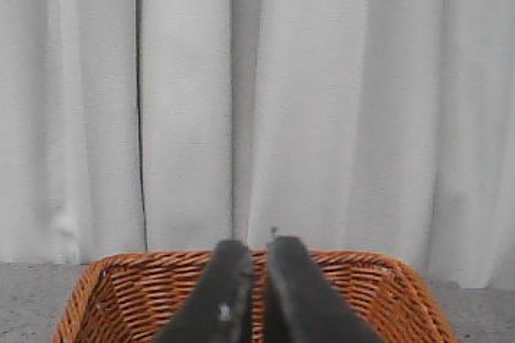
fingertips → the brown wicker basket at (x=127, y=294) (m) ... 0.43
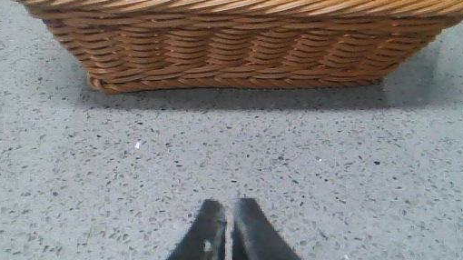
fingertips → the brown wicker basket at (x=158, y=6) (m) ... 0.12
